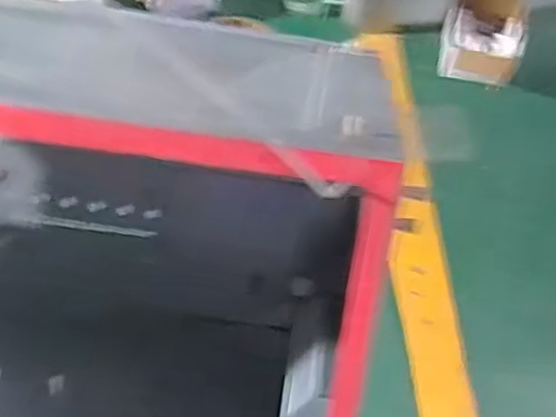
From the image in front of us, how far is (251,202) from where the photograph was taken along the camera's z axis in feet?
2.321

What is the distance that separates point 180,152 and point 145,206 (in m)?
0.371

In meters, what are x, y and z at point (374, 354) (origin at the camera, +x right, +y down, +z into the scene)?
(0.180, 0.274, 1.300)

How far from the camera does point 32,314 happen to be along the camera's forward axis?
0.751 meters

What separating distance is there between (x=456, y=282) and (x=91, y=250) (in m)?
0.825

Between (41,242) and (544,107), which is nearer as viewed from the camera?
(41,242)

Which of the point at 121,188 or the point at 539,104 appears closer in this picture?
the point at 121,188

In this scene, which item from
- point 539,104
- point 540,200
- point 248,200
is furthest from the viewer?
point 539,104

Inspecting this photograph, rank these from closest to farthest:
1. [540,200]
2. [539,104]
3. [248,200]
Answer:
[248,200] < [540,200] < [539,104]

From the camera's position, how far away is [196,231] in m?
0.720

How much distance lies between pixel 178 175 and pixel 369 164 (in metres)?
0.397

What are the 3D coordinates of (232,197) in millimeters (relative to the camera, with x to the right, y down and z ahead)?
(-45, -10, 708)

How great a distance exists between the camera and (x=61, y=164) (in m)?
0.705

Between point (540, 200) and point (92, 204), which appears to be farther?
point (540, 200)

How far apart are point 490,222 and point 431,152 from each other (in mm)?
223

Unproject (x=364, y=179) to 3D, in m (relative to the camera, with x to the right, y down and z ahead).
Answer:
(0.042, -0.014, 0.344)

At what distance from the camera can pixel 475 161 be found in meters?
1.369

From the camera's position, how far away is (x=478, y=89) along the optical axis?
1428mm

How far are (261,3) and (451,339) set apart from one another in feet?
2.834

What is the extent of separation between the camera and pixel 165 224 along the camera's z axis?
2.358ft

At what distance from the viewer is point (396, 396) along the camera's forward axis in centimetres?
127.4

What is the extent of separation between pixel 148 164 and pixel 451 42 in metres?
0.875

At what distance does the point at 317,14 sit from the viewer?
1.519 meters
